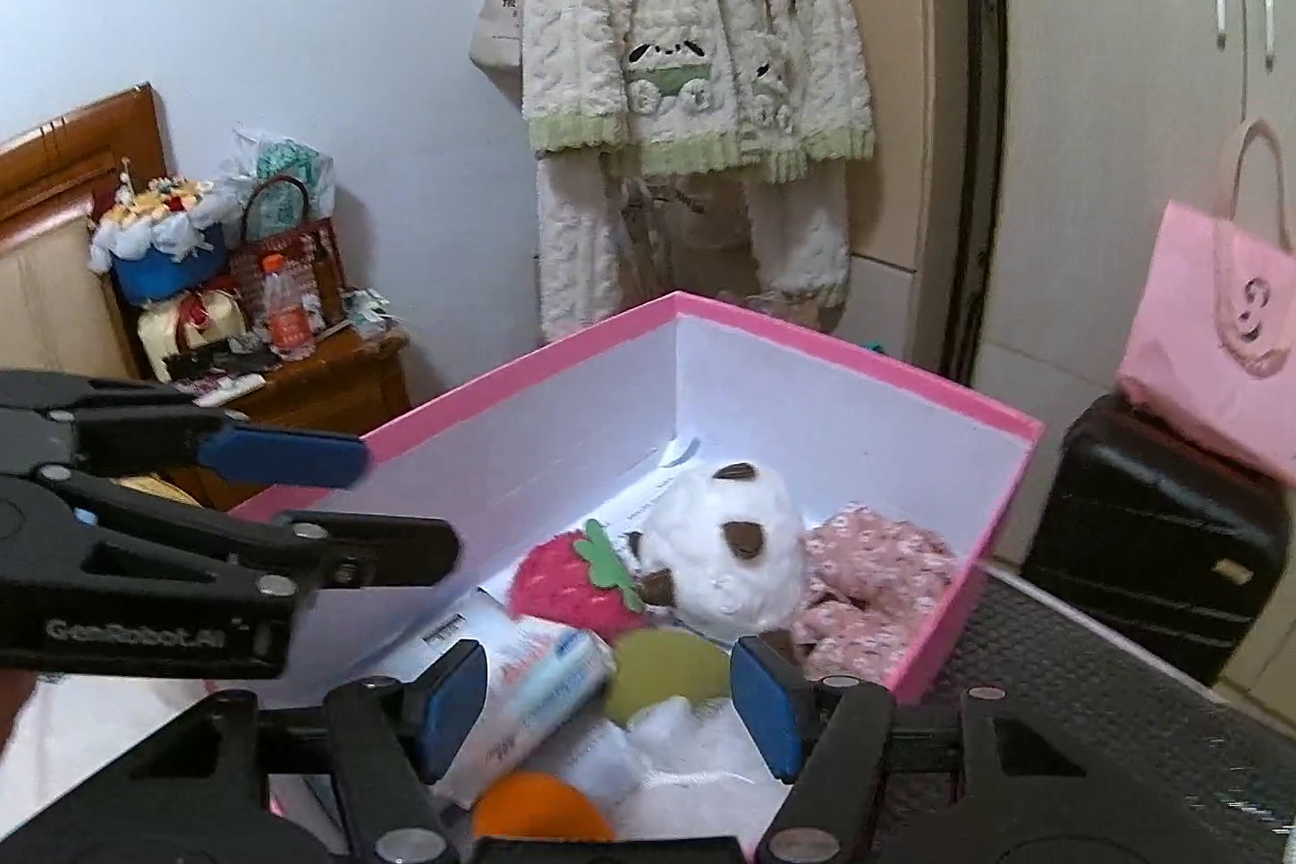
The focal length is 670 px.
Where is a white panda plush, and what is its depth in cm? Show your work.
Location: (716, 547)
Opposite edges: (640, 570), (803, 537)
Apparent span = sqrt((803 - 640)^2 + (570 - 537)^2) = 166 px
Physical span: about 7.1 cm
Distance from the camera = focal length * physical span / apparent span = 670 * 7.1 / 166 = 28.7 cm
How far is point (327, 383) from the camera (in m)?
0.977
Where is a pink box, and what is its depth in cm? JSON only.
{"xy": [523, 451], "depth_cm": 31.4}
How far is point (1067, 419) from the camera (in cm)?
82.3
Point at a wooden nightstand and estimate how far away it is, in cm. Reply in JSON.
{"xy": [349, 385], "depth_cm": 100.1}
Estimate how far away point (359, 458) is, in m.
0.220
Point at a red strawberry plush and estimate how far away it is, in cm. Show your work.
Location: (572, 580)
Opposite edges: (531, 615), (626, 567)
Apparent span = sqrt((626 - 531)^2 + (615 - 567)^2) = 106 px
Physical span: about 4.7 cm
Distance from the camera = focal length * physical span / apparent span = 670 * 4.7 / 106 = 29.7 cm
